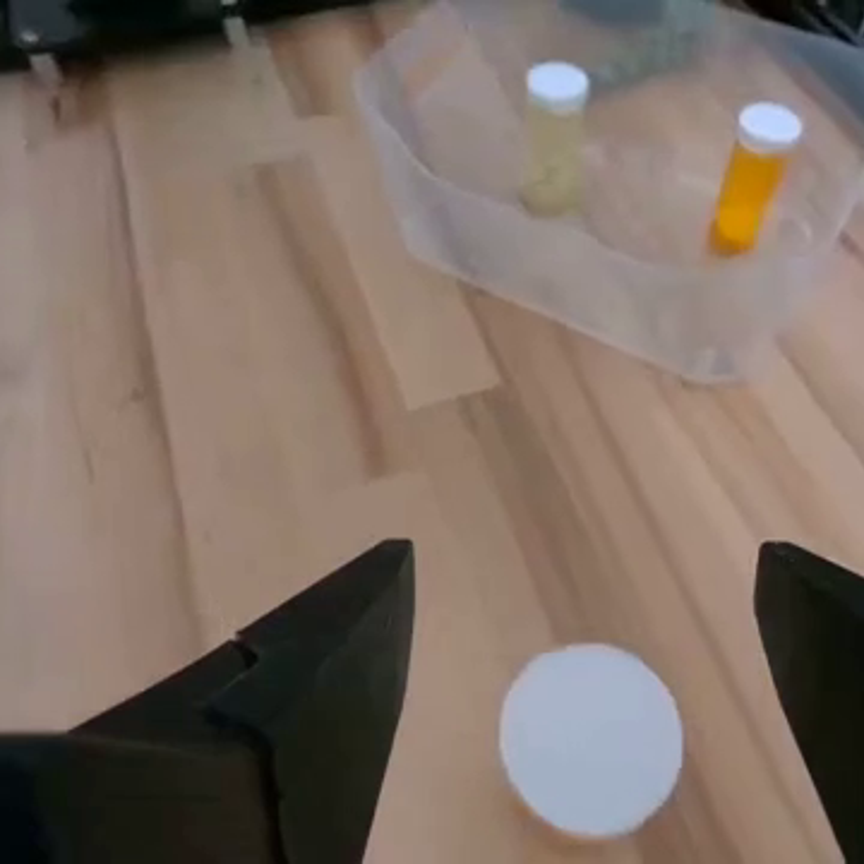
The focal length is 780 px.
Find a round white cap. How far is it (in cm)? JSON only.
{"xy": [589, 711], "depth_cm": 19.2}
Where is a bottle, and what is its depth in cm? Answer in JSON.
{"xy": [771, 128], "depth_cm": 31.8}
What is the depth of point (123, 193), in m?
0.389
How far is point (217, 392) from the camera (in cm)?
32.3
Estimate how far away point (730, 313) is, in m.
0.292
